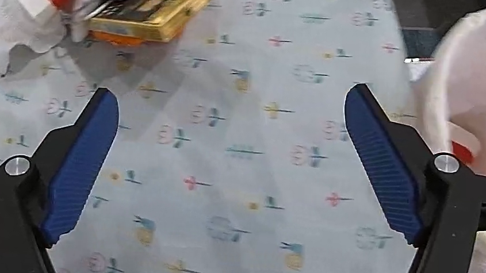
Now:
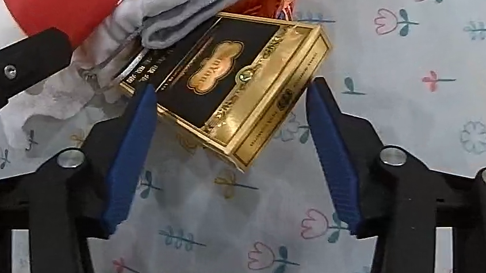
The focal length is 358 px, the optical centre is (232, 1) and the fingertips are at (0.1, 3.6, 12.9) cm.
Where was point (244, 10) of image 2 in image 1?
out of view
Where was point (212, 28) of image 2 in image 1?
out of view
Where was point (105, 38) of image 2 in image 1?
out of view
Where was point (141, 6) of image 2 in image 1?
out of view
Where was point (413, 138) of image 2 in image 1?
[261, 69]
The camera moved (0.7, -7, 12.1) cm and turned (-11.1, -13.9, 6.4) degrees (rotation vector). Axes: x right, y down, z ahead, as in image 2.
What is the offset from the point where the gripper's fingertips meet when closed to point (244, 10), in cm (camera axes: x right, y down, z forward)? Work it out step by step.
In image 1: out of view, so can't triangulate
Depth ≈ 16.5 cm
Right of the camera = (x − centre x) × depth / focal length = (244 − 232) × 16.5 / 358 = 0.6 cm
Down from the camera = (y − centre y) × depth / focal length = (10 − 1) × 16.5 / 358 = 0.4 cm
From the fingertips = (right, down, depth) − fingertips = (0.6, 0.4, 16.5) − (0.1, 3.6, 12.9) = (0.5, -3.2, 3.6) cm
Between the fingers? no
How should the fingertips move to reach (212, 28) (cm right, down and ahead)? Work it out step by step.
In image 1: out of view, so can't triangulate
Depth ≈ 15.3 cm
Right of the camera = (x − centre x) × depth / focal length = (212 − 232) × 15.3 / 358 = -0.9 cm
Down from the camera = (y − centre y) × depth / focal length = (28 − 1) × 15.3 / 358 = 1.2 cm
From the fingertips = (right, down, depth) − fingertips = (-0.9, 1.2, 15.3) − (0.1, 3.6, 12.9) = (-1.0, -2.4, 2.4) cm
Between the fingers? no
